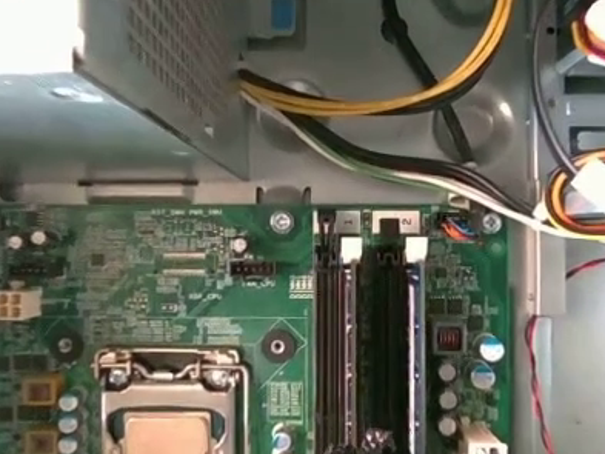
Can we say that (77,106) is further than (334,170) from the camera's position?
No

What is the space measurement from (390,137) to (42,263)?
0.131 metres

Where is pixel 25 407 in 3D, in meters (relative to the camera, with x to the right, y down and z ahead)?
(-0.097, 0.063, 0.214)

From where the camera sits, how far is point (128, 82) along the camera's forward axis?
0.091m

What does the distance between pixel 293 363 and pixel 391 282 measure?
1.77 inches

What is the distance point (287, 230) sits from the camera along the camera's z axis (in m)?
0.213

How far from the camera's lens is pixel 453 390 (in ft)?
0.658

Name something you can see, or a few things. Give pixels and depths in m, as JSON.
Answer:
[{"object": "CPU socket", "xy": [170, 447], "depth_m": 0.208}]

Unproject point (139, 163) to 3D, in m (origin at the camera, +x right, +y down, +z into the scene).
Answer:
(-0.046, -0.018, 0.173)

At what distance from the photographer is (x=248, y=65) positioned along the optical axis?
0.735ft

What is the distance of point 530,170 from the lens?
218mm

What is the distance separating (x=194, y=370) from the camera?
211mm

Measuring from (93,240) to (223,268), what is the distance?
0.156ft

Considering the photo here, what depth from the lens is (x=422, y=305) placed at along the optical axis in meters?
0.185

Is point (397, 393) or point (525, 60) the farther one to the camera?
point (525, 60)

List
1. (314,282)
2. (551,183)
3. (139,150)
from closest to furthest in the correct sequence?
(139,150) < (551,183) < (314,282)

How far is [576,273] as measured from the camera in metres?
0.221

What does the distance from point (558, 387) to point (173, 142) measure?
169 millimetres
